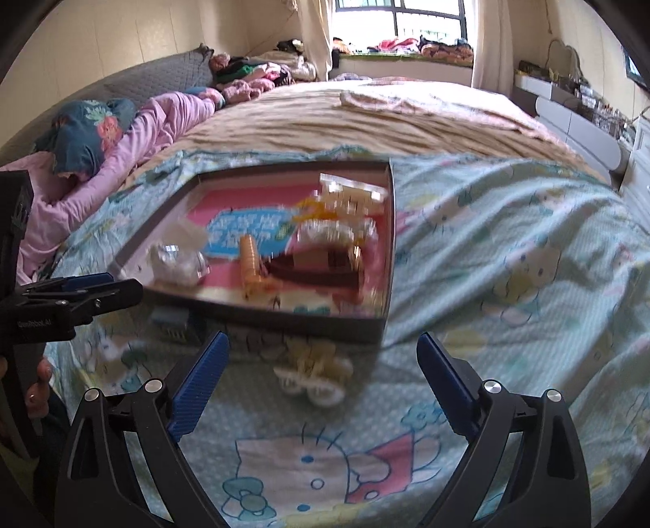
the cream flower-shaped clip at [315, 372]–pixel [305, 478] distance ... 6.8 cm
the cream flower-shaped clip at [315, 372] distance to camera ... 13.6 cm
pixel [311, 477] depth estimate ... 10.4 cm
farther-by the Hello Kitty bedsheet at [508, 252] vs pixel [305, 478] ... 8.2 cm
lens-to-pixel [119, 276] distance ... 22.5 cm
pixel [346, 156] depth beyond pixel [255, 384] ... 21.2 cm
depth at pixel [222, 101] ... 116.5 cm
